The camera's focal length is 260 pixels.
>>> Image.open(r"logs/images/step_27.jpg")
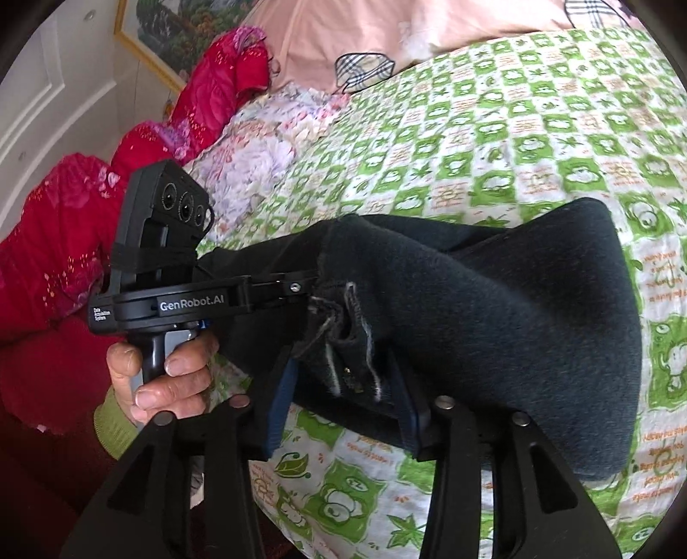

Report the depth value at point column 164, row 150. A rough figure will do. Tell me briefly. Point column 164, row 150 sits 43 centimeters from the camera.
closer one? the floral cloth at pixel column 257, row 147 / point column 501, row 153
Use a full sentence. Of the two, the floral cloth at pixel column 257, row 147 and point column 501, row 153, the one nearest the camera is point column 501, row 153.
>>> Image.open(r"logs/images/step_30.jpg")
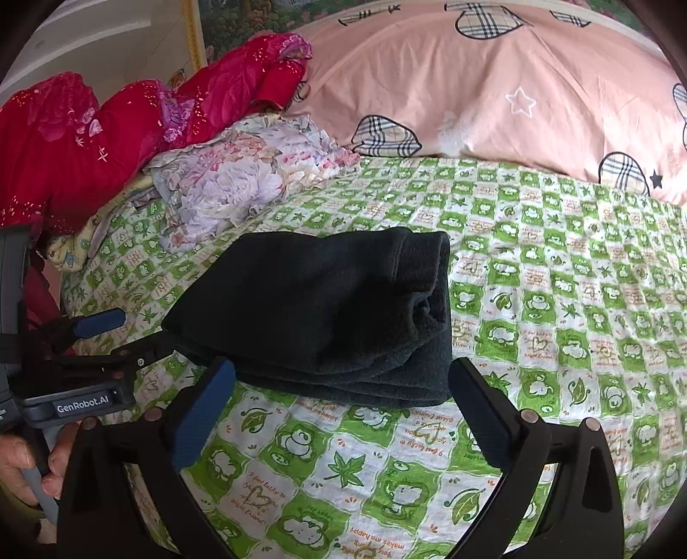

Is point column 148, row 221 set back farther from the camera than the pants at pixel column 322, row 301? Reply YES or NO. YES.
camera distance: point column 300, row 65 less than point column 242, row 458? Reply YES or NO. NO.
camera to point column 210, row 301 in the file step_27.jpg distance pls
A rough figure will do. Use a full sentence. The depth of point column 210, row 301 in the file step_27.jpg is 11 centimeters.
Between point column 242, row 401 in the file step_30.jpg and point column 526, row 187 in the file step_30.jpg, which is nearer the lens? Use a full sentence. Weighing point column 526, row 187 in the file step_30.jpg against point column 242, row 401 in the file step_30.jpg for camera distance, the nearer is point column 242, row 401 in the file step_30.jpg.
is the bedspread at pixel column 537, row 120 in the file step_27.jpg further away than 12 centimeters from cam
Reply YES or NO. YES.
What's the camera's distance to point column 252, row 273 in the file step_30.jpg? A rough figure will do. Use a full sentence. Looking through the camera, point column 252, row 273 in the file step_30.jpg is about 23 centimeters away.
